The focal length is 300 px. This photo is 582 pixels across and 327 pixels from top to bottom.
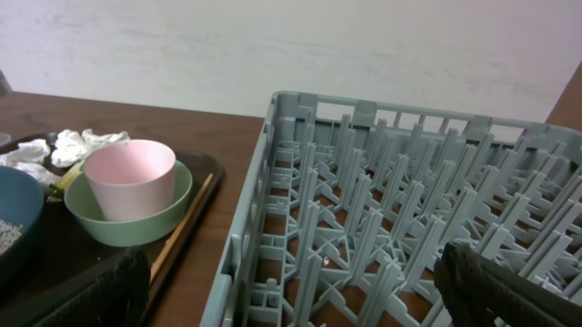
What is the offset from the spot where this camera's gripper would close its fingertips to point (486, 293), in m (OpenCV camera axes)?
(0.047, -0.004, -0.026)

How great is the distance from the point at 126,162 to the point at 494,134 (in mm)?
494

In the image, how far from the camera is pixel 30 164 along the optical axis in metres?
0.348

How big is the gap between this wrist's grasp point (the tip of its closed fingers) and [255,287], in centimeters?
18.1

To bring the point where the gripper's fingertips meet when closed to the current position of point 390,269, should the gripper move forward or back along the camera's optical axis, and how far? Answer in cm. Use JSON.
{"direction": "forward", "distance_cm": 11.0}

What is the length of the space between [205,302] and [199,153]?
246 millimetres

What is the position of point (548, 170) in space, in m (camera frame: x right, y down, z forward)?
(0.384, 0.012, 0.431)

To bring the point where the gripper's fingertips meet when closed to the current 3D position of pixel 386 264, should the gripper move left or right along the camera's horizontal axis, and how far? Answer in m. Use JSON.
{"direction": "right", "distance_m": 0.070}

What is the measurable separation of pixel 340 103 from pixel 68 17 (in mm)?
514

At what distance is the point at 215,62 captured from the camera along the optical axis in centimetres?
56.2

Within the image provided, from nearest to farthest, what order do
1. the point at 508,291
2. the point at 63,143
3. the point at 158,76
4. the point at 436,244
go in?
the point at 508,291 → the point at 436,244 → the point at 63,143 → the point at 158,76

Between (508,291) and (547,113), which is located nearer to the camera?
(508,291)

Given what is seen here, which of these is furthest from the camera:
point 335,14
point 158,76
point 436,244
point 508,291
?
point 158,76

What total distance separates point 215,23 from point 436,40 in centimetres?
40.3

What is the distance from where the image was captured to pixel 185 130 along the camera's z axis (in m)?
0.529

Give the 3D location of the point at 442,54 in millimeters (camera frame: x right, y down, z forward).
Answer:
(286, -200, 544)

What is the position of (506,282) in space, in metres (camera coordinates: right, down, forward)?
(0.050, 0.028, 0.067)

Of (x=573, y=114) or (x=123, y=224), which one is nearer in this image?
(x=123, y=224)

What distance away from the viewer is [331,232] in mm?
319

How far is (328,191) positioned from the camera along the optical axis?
0.388 m

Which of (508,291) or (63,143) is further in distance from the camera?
(63,143)

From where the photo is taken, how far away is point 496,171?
328mm

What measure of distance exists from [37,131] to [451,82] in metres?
0.736

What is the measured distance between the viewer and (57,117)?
52.0 cm

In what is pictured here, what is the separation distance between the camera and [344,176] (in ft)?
1.351

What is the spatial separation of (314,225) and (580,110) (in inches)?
23.97

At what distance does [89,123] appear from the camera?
0.516 m
